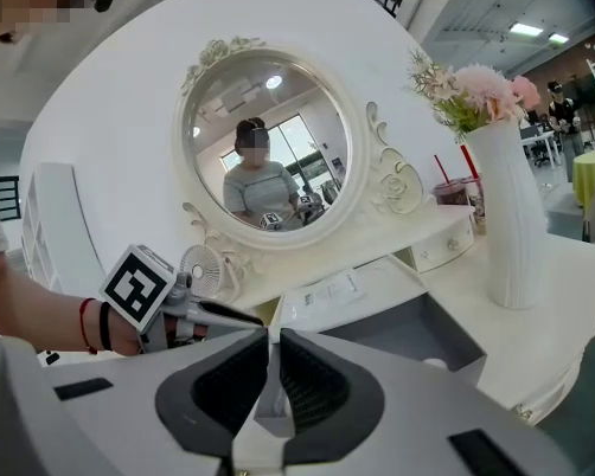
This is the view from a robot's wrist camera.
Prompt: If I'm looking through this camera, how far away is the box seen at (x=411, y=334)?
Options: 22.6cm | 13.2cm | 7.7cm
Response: 22.6cm

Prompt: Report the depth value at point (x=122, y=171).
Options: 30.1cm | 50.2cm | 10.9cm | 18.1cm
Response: 50.2cm

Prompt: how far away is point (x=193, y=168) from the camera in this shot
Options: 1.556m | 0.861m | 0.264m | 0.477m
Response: 0.477m

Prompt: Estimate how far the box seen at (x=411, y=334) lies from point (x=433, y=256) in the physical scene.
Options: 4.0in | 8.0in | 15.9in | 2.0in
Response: 8.0in

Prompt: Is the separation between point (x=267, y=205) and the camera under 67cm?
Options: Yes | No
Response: Yes

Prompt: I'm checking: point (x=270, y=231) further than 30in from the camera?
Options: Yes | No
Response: No

